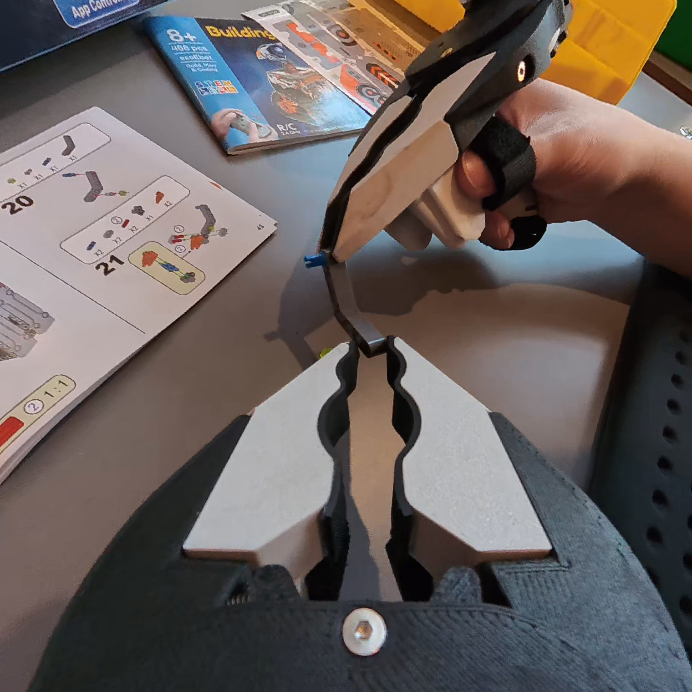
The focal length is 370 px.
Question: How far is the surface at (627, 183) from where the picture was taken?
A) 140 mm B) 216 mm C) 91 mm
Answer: B)

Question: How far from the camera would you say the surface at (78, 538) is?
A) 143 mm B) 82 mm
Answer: A)

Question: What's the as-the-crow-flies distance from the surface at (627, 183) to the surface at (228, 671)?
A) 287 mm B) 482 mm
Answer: A)

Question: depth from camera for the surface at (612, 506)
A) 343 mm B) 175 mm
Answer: B)

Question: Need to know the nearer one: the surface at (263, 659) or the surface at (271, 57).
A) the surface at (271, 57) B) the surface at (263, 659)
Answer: B)

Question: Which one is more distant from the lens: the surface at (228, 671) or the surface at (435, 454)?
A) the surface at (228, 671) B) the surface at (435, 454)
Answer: B)

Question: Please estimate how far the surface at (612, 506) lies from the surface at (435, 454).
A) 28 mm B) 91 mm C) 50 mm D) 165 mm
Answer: D)

